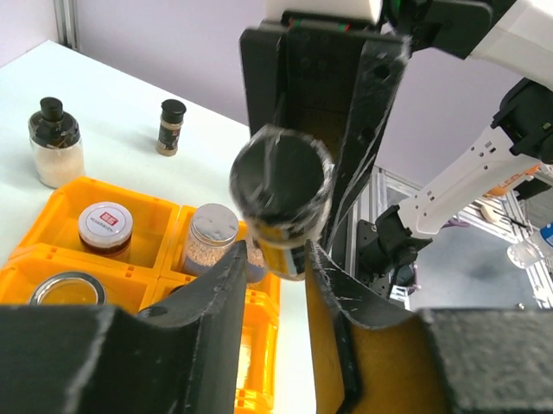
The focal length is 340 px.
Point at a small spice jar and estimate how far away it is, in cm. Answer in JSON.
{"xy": [104, 222], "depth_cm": 41.7}
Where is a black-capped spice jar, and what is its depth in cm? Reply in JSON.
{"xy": [174, 109], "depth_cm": 57.9}
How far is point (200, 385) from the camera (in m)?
0.065
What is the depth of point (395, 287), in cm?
65.3
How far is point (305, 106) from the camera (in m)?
0.210
